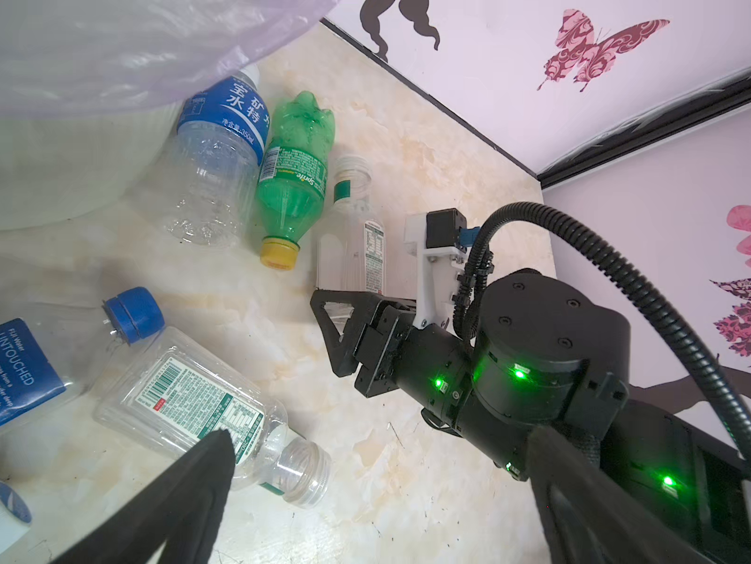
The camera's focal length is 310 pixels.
Q1. With the camera's rightward direction counted as positive, is the sideways correction the gripper needs to line up with the green bottle @ (290,192) positive or negative?
[A] positive
[B] negative
A1. [B]

Q2. Of the gripper's left or right sides in the wrist camera view, which one has the green bottle @ (290,192)?
[A] right
[B] left
A2. [B]

